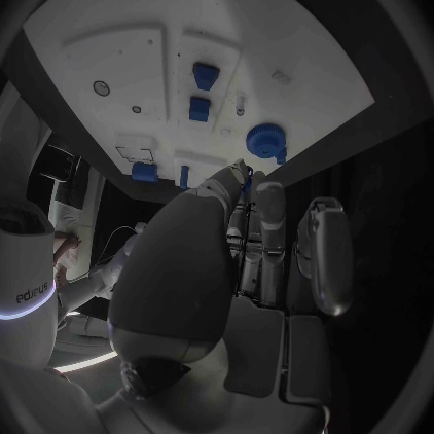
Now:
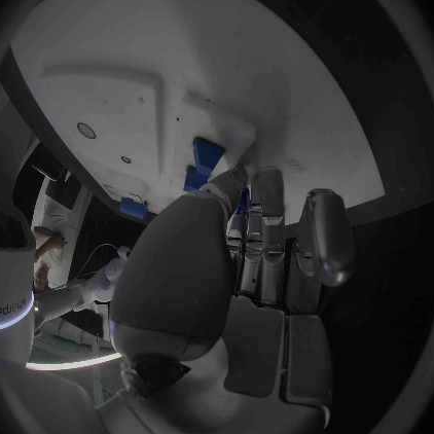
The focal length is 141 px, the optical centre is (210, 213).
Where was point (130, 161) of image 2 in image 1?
[140, 110]
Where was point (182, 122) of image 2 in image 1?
[183, 55]
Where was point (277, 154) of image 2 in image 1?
[265, 70]
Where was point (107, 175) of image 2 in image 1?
[118, 138]
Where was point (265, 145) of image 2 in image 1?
[253, 62]
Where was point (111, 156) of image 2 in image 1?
[123, 111]
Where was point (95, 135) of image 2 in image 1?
[109, 90]
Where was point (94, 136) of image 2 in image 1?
[108, 92]
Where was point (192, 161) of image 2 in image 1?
[194, 90]
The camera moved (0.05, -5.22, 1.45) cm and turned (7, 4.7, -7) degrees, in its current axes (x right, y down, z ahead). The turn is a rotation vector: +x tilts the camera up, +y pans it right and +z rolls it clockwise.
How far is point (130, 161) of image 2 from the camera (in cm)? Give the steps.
Same point in image 1: (140, 110)
Lens distortion: too large to triangulate
Estimated depth ≈ 14.5 cm
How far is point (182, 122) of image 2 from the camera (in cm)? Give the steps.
Same point in image 1: (183, 55)
Lens distortion: too large to triangulate
Estimated depth ≈ 8.7 cm
